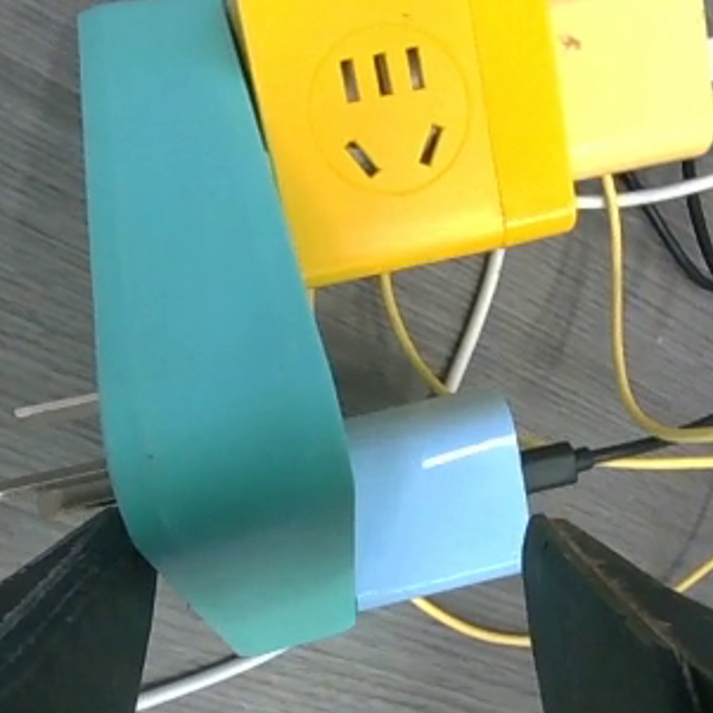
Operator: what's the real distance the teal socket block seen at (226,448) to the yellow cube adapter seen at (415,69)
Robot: Best guess: 92 mm.
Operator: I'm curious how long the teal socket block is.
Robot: I'd guess 130 mm.
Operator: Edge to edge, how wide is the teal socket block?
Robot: Probably around 29 mm.
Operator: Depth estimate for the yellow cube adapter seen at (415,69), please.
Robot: Its depth is about 174 mm.
